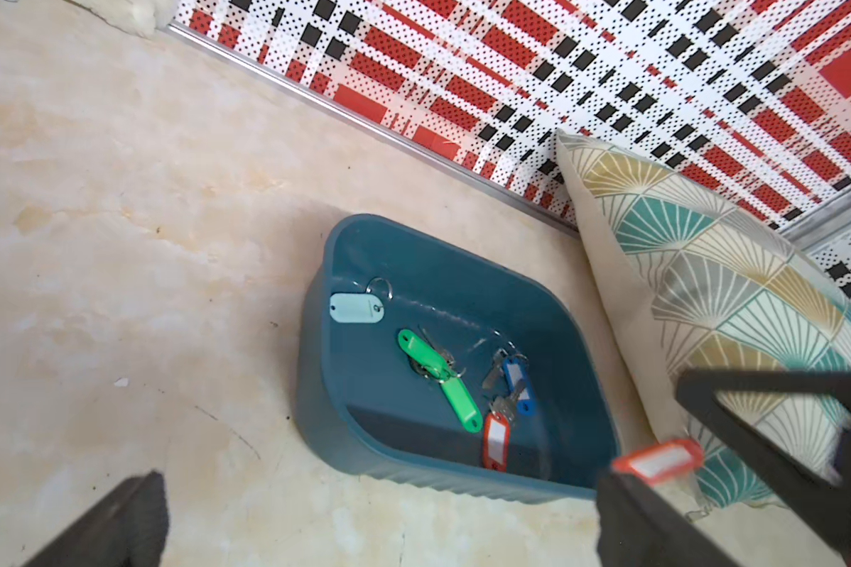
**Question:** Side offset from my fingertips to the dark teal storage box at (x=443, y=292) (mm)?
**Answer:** Best guess: 57 mm right.

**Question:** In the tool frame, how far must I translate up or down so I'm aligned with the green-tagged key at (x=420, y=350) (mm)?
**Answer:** Shift 164 mm down.

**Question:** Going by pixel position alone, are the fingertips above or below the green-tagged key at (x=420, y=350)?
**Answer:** In the frame, the fingertips are below the green-tagged key at (x=420, y=350).

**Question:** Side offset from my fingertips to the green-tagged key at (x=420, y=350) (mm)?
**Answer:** Best guess: 34 mm right.

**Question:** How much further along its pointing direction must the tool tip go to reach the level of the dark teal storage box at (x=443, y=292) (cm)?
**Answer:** 28.1 cm or so.

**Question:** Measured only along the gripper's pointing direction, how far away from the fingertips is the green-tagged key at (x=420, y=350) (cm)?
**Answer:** Approximately 23.6 cm.

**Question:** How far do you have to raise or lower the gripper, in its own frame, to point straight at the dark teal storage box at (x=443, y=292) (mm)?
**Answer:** Move the gripper 142 mm down.

